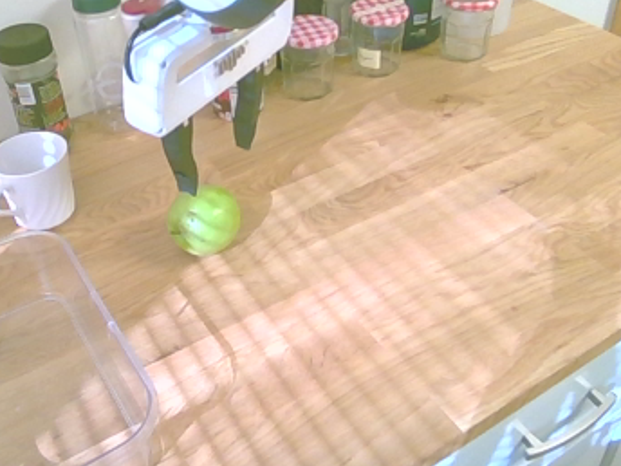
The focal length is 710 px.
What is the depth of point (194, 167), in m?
0.637
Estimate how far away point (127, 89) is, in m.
0.550
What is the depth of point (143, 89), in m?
0.540
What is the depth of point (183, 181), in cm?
65.4
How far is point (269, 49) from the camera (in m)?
0.660
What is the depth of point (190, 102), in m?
0.582
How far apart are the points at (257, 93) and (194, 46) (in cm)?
13.8
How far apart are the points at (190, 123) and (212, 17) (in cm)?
19.3
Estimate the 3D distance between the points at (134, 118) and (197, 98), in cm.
5.8
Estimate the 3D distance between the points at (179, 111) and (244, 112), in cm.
12.8
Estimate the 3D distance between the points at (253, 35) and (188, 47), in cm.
9.3
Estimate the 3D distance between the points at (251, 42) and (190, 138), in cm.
10.1
